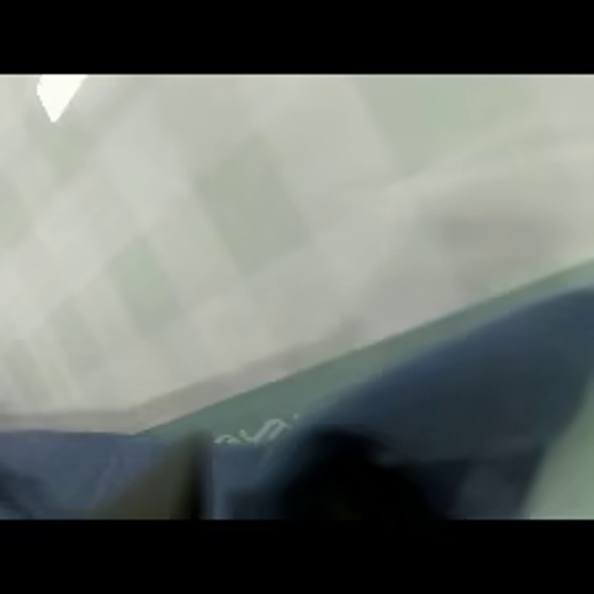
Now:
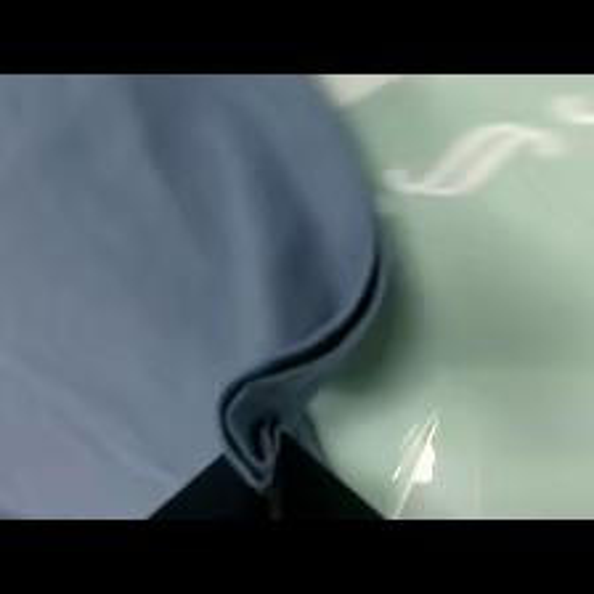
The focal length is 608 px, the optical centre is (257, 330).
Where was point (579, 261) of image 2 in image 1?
out of view
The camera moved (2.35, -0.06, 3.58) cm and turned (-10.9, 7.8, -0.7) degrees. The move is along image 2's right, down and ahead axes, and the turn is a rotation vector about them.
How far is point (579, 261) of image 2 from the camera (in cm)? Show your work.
Same point in image 1: out of view, so can't triangulate
Depth by eye: about 12.7 cm
